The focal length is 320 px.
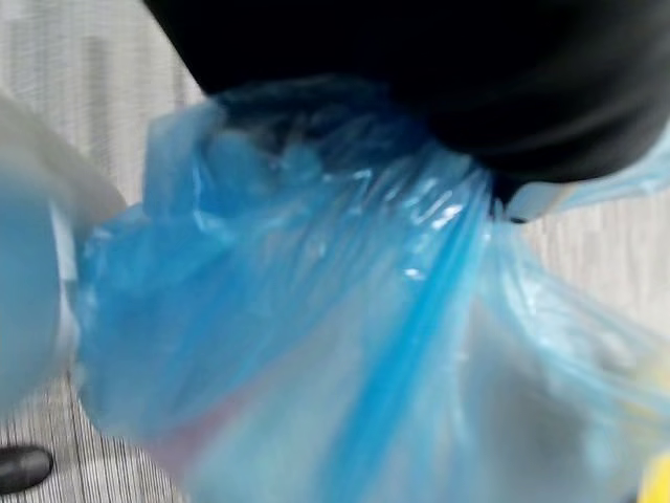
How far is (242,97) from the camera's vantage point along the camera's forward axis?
0.238 ft

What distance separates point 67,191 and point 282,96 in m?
0.143

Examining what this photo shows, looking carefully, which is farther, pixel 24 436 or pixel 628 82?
pixel 24 436

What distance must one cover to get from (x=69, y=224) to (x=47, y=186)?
40mm

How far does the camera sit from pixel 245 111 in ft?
0.254

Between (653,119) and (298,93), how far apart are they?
66 millimetres

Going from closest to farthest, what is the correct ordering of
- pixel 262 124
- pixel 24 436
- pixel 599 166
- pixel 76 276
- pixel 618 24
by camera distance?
pixel 618 24, pixel 599 166, pixel 262 124, pixel 76 276, pixel 24 436

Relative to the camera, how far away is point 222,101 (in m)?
0.074

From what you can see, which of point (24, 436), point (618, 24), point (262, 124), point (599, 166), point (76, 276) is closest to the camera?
point (618, 24)

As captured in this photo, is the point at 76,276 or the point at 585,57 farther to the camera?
the point at 76,276

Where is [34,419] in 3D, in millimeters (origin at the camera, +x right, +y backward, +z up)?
(-483, -480, -246)

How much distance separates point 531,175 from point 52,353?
0.627 feet

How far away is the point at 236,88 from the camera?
0.229ft

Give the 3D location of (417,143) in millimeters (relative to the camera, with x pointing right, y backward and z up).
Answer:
(18, -80, 30)

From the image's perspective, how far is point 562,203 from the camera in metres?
0.081

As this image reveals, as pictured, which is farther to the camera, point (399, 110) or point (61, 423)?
point (61, 423)

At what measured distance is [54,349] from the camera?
0.137m

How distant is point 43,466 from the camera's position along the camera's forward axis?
480 mm

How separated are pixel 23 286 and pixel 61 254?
17 mm

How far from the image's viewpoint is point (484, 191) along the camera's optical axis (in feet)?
0.262

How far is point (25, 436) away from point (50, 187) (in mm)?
566

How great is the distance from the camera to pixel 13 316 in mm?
123

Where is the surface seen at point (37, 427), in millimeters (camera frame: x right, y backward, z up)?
(-480, -482, -259)
